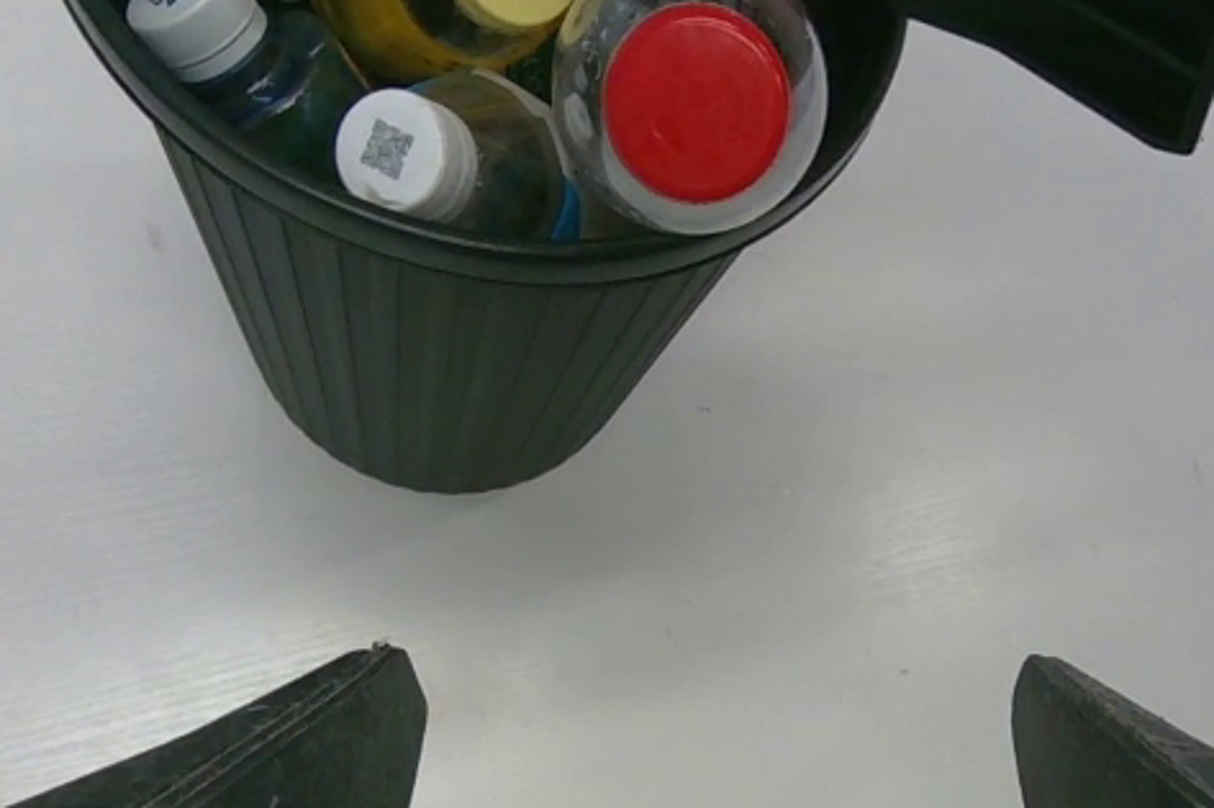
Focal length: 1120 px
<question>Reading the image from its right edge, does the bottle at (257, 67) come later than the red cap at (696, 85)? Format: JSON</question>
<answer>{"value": "yes"}</answer>
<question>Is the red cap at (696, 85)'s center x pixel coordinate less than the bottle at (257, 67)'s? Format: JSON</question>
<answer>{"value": "no"}</answer>
